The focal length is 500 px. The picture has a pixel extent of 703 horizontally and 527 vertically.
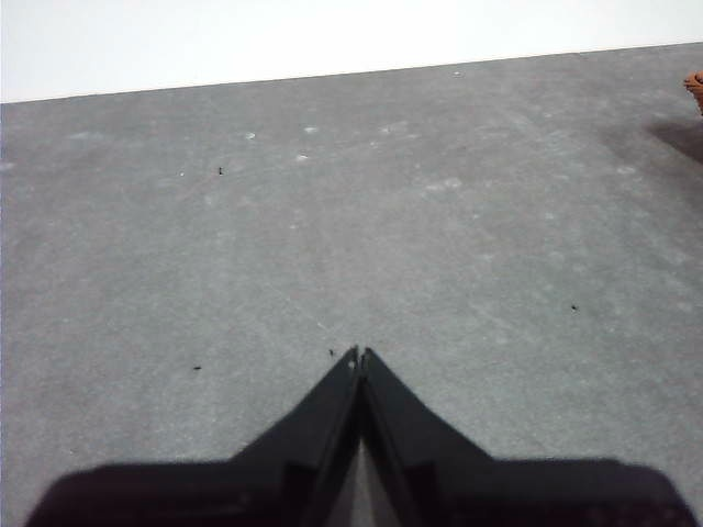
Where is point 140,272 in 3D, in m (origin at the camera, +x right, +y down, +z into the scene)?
(-0.147, 0.006, 0.335)

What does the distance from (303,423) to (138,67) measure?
68.2cm

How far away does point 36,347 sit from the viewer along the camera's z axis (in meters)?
0.28

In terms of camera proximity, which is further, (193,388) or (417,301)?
(417,301)

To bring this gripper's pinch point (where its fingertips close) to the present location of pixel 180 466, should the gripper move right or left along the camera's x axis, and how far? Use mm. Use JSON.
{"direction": "left", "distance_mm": 20}

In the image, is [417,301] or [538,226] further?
[538,226]

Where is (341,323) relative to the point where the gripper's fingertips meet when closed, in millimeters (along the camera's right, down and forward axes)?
(-11, 8, 157)

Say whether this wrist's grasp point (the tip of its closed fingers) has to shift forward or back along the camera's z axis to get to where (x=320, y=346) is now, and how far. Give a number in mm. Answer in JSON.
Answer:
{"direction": "forward", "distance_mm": 142}

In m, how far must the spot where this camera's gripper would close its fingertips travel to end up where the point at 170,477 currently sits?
0.08

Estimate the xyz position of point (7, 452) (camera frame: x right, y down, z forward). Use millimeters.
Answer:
(-161, 86, 227)

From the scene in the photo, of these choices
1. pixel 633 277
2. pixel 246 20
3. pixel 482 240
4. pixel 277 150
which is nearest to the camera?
pixel 633 277

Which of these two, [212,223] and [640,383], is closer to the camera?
[640,383]

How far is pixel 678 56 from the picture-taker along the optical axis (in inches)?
27.94

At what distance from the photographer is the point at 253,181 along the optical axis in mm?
438

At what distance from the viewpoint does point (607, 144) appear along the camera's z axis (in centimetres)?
47.9

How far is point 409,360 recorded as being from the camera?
26.5 cm

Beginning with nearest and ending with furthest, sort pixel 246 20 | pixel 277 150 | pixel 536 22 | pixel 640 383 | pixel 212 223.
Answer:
pixel 640 383 < pixel 212 223 < pixel 277 150 < pixel 246 20 < pixel 536 22

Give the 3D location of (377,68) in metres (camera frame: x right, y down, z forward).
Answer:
(0.025, -0.277, 0.707)

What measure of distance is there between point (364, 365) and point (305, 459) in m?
0.04

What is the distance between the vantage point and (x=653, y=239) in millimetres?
347

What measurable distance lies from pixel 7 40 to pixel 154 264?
47.1 cm

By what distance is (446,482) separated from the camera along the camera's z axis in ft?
0.18

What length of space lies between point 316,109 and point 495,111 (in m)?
0.20

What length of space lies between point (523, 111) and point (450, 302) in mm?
344

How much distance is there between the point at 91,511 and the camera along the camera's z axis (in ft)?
0.17

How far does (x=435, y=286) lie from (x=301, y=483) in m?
0.26

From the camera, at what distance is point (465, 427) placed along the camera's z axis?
9.08 inches
